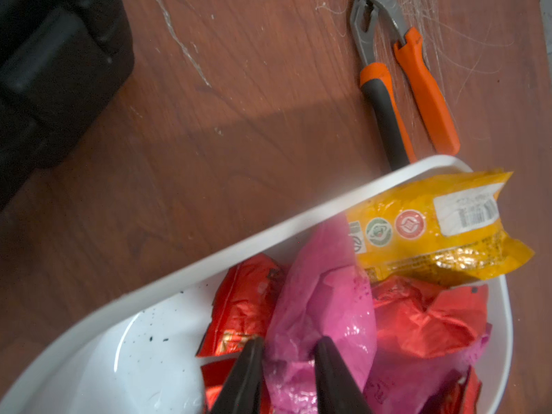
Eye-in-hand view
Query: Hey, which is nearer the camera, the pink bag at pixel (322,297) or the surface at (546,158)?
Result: the pink bag at pixel (322,297)
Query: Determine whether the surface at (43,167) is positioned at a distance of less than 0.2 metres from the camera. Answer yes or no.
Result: yes
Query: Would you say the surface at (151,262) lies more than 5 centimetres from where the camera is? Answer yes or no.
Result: yes
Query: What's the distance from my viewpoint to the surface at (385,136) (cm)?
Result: about 18.3 centimetres
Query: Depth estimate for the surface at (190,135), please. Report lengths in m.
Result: about 0.142 metres
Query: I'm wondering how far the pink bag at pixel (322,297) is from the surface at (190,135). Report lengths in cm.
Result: about 11.4 centimetres
